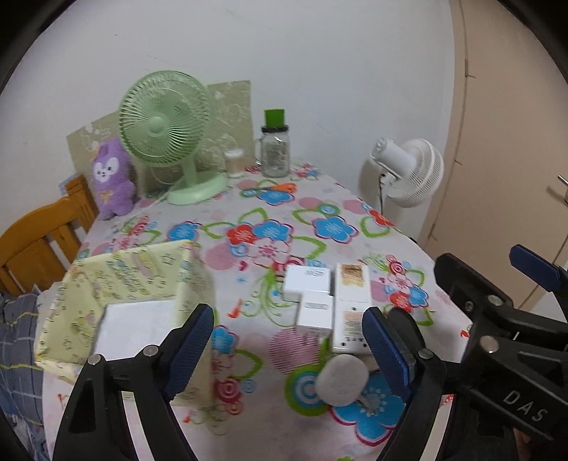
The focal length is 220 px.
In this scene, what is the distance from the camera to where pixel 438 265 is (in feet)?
0.317

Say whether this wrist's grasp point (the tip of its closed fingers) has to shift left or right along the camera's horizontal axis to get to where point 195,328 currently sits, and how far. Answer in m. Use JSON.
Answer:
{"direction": "left", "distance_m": 0.042}

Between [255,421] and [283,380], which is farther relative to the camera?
[283,380]

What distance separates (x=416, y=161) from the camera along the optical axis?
64.2cm

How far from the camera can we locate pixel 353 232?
378 millimetres

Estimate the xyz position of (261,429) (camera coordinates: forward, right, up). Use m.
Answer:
(0.154, -0.023, -0.173)

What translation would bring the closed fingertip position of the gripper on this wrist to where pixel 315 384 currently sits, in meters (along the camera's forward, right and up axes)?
(0.045, 0.028, -0.093)

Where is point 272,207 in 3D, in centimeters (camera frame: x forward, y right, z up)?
(44.8, -2.8, 8.4)

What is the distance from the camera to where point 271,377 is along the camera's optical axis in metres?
0.198

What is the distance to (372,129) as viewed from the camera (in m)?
0.730

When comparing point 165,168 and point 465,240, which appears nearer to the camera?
point 165,168

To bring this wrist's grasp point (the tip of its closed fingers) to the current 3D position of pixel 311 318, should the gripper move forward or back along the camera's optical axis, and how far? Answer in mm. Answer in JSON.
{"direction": "forward", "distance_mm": 96}

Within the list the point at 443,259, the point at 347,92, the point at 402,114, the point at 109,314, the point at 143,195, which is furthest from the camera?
the point at 402,114

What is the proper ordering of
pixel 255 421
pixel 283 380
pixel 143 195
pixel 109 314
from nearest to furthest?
1. pixel 255 421
2. pixel 283 380
3. pixel 109 314
4. pixel 143 195

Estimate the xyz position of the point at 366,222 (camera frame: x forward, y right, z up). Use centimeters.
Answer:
(40.3, 15.5, 4.9)

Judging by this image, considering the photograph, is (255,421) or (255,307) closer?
(255,421)

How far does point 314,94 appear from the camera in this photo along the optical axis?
0.578 m

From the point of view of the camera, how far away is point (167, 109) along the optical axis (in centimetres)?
30.3

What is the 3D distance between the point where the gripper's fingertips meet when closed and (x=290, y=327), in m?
0.128

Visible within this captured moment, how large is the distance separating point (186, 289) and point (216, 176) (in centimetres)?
45.5

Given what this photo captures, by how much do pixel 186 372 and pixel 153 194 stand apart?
628 millimetres

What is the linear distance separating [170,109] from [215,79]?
0.257m

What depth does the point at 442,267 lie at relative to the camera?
0.093 meters

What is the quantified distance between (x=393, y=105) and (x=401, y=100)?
0.059m

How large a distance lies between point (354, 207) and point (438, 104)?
93.9cm

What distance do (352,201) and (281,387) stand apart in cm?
40.1

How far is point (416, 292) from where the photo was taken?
270mm
